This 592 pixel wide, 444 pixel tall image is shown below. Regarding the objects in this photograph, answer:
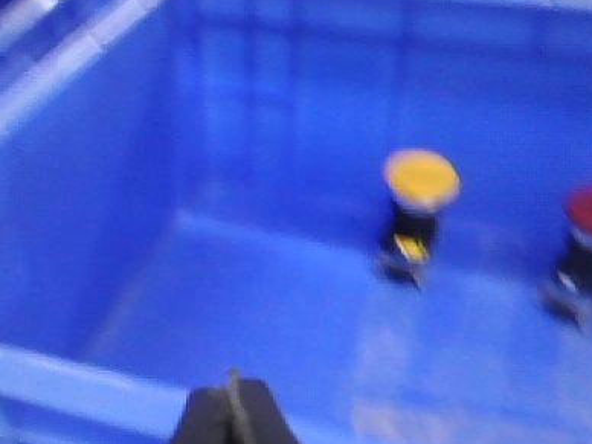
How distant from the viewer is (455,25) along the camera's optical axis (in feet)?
1.397

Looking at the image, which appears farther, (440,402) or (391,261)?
(391,261)

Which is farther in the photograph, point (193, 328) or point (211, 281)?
point (211, 281)

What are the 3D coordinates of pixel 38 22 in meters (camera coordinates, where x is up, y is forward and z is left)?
(0.110, 0.405, 0.141)

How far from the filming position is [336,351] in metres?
0.425

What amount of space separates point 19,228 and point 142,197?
0.430ft

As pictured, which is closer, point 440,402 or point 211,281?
point 440,402

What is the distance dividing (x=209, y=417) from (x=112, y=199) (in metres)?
0.321

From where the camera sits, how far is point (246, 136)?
50.7cm

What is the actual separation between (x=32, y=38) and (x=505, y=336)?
1.019 feet

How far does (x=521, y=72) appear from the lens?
0.433 metres

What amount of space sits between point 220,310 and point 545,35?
233 millimetres

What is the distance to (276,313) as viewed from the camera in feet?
1.461

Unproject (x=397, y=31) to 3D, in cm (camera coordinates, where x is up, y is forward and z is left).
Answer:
(10.8, 43.7, -5.6)

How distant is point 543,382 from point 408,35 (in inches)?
7.96

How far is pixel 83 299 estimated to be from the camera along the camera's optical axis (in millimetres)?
393

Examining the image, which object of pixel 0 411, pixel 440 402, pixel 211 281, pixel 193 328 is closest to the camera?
pixel 0 411

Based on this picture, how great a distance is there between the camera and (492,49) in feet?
1.409

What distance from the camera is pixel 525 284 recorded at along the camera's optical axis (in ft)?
1.535

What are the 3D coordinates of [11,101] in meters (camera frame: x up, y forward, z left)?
(0.052, 0.314, 0.122)

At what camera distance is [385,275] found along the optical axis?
0.472m

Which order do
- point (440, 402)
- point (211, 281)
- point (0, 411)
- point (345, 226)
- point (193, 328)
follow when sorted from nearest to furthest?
point (0, 411) < point (440, 402) < point (193, 328) < point (211, 281) < point (345, 226)

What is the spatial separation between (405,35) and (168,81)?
0.141 meters
